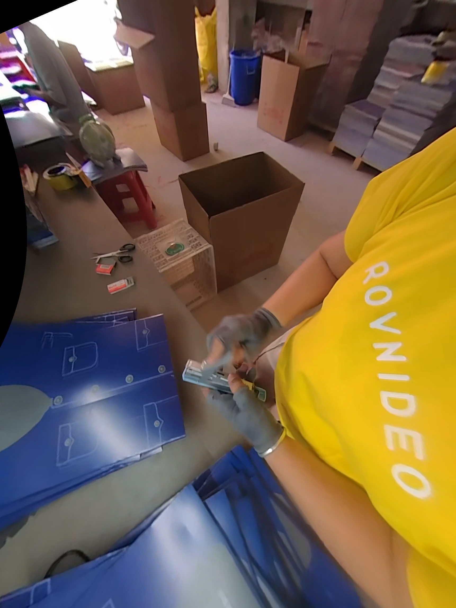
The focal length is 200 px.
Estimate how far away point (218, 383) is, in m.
0.343
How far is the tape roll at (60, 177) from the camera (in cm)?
84.2
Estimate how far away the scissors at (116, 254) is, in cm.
70.6
